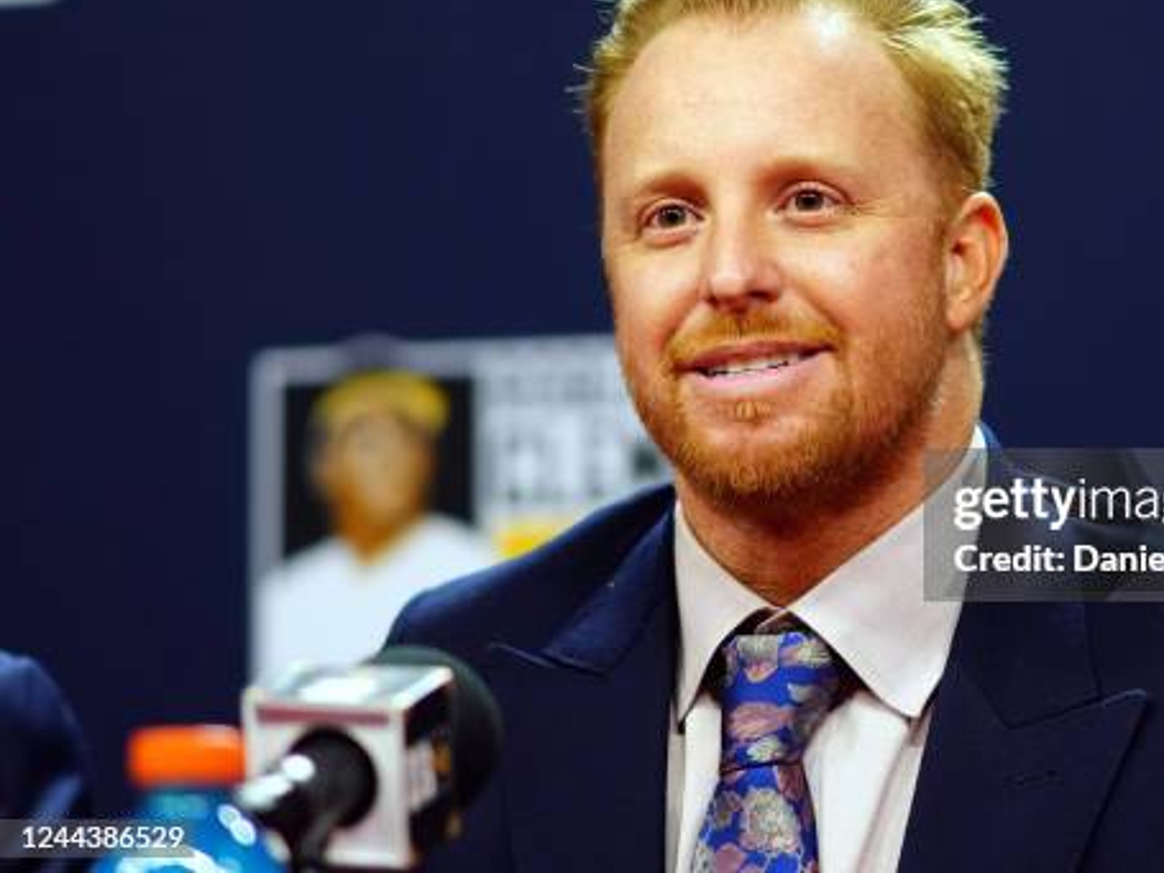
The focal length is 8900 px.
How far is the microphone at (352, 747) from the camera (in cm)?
336.9
